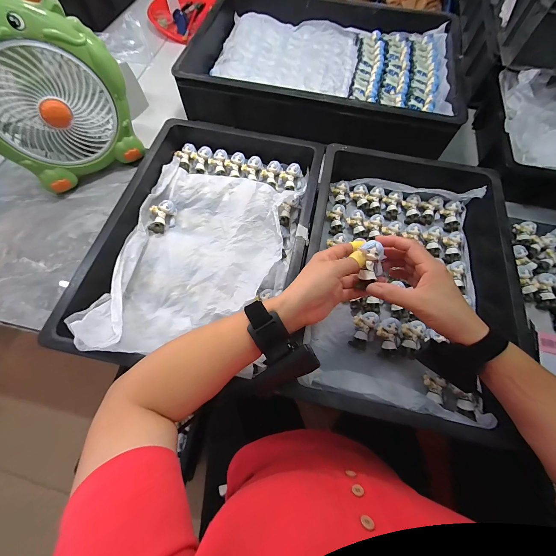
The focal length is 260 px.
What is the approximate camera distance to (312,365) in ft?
0.978

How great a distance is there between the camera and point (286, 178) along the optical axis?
510mm

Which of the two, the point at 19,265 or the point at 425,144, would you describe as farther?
the point at 425,144

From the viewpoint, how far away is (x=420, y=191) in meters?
0.489

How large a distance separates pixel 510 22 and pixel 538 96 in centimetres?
15.9

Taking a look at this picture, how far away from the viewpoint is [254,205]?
1.488 feet

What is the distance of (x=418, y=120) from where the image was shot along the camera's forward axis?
1.579 feet

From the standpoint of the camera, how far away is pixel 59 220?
0.498m

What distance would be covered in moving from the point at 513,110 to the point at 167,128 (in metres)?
0.682

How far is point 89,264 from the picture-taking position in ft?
1.212

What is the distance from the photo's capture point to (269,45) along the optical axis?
65.3 centimetres

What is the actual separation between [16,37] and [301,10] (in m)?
0.611

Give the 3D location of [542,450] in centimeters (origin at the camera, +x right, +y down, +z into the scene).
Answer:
(26.9, 17.5, 26.3)

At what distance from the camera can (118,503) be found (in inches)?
7.41

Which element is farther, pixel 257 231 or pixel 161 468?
pixel 257 231

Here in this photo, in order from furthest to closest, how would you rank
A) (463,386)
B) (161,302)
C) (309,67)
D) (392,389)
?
(309,67)
(161,302)
(392,389)
(463,386)

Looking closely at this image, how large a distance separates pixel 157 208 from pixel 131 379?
0.304 meters

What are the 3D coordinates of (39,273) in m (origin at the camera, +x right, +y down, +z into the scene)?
(-0.417, -0.007, 0.452)

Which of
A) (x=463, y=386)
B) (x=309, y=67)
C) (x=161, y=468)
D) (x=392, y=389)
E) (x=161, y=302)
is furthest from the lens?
(x=309, y=67)

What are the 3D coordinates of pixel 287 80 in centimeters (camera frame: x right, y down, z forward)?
(2.2, -45.2, 59.4)

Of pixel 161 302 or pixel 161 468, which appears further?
pixel 161 302

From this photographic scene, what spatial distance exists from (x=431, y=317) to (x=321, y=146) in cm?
36.0

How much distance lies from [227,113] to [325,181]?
30.4 centimetres
